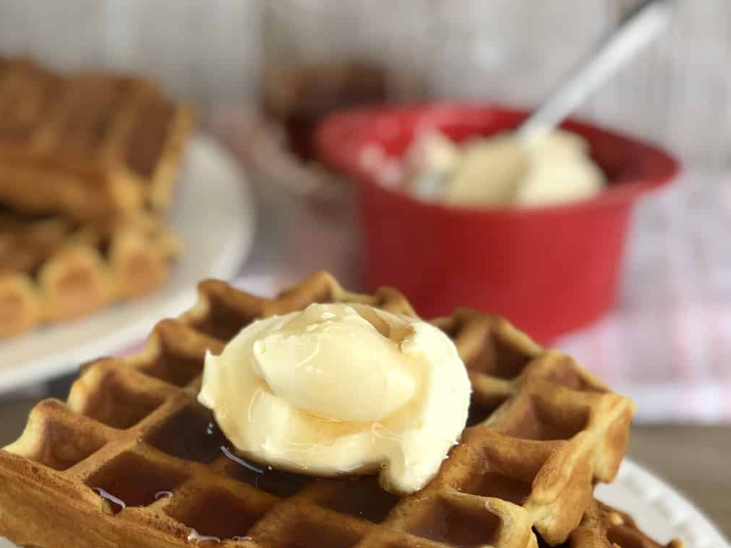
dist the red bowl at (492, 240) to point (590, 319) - 6.0 cm.
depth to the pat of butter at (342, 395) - 30.7 cm.
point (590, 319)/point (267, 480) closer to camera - Point (267, 480).
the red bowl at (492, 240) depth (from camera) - 49.5 cm.
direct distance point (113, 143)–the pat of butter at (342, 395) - 26.8 cm.
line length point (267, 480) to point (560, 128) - 28.3 cm.
